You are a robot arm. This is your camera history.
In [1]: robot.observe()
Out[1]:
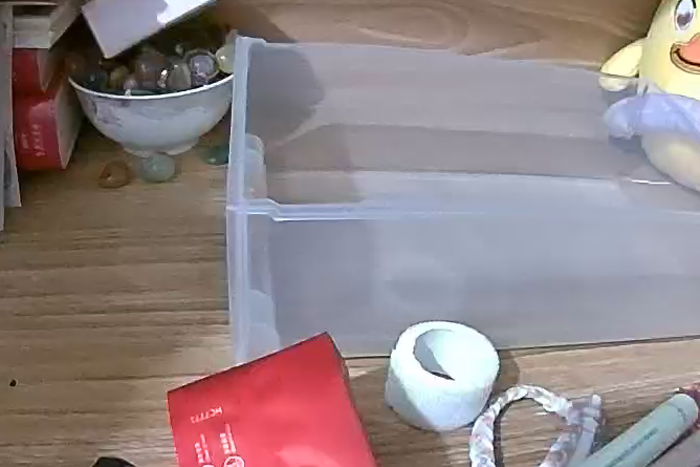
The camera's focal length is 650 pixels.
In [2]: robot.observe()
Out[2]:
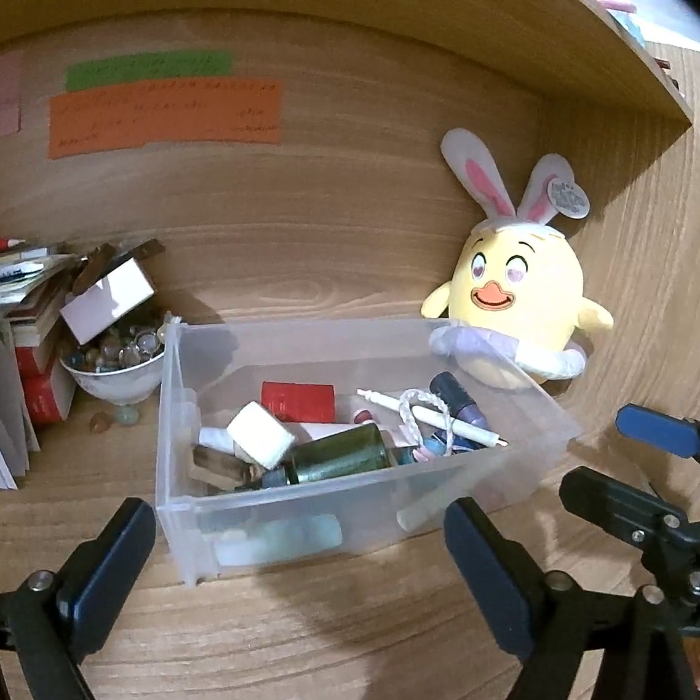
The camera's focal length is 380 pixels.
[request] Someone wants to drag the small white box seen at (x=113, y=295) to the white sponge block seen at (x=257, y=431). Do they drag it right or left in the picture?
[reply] right
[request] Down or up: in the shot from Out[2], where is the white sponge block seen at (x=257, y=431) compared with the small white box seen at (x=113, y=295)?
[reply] down
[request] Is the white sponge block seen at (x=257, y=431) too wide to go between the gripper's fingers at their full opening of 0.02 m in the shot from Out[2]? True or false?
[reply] true
